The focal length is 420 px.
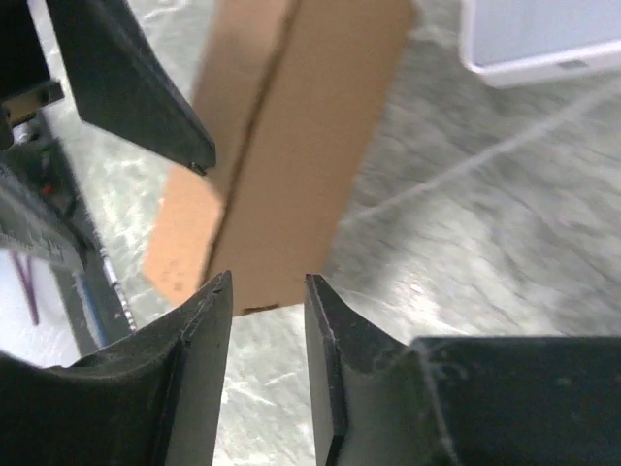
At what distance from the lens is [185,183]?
0.194 m

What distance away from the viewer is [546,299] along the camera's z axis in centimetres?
18.8

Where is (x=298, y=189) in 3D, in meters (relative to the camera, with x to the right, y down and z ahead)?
(-0.007, -0.022, 0.214)

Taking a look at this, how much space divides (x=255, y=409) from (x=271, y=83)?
225 mm

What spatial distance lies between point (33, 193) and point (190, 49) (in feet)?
0.945

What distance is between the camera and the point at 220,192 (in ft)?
0.593

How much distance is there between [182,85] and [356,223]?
0.218 m

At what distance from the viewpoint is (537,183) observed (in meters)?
0.191

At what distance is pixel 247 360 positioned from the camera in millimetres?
302

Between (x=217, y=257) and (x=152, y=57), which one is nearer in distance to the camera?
(x=152, y=57)

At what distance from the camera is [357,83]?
8.44 inches

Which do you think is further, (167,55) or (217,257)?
(167,55)

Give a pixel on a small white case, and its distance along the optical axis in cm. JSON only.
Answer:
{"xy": [565, 33], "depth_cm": 16.7}

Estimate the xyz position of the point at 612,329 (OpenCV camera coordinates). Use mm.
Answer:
(120, 38, 174)

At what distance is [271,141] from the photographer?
7.30 inches

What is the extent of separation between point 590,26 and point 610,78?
0.026 meters

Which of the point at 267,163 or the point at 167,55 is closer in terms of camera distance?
the point at 267,163

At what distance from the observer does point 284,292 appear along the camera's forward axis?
0.243 m

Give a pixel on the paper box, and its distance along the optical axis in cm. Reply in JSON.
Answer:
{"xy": [303, 146], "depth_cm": 20.3}
